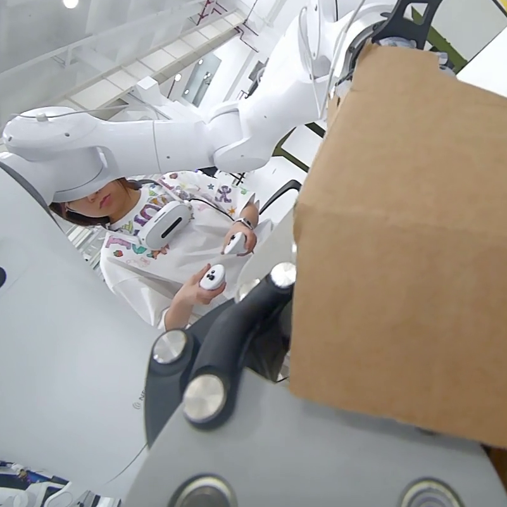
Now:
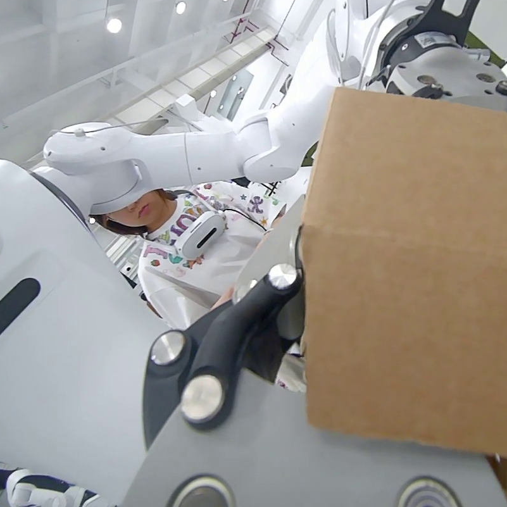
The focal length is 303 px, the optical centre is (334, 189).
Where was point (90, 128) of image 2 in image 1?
[53, 112]
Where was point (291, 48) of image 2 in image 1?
[261, 34]
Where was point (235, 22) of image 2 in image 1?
[202, 3]
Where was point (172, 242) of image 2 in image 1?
[135, 232]
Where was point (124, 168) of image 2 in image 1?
[88, 155]
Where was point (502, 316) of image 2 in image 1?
moved
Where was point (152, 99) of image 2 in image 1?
[111, 81]
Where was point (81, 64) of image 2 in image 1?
[33, 41]
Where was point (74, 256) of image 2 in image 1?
[39, 244]
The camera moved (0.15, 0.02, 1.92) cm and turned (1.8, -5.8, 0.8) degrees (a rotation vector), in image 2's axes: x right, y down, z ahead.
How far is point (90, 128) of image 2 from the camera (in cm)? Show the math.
Same point in image 1: (53, 112)
Lens distortion: too large to triangulate
Depth by eye ≈ 45.5 cm
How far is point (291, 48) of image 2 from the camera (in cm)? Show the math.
Same point in image 1: (261, 34)
Lens distortion: small
With the camera's turn undone = (261, 34) rotated by (-1.8, 5.8, -0.8) degrees = (292, 49)
Disparity in x = 292 - 291 = 1 px, too small to triangulate
Depth by eye ≈ 657.2 cm
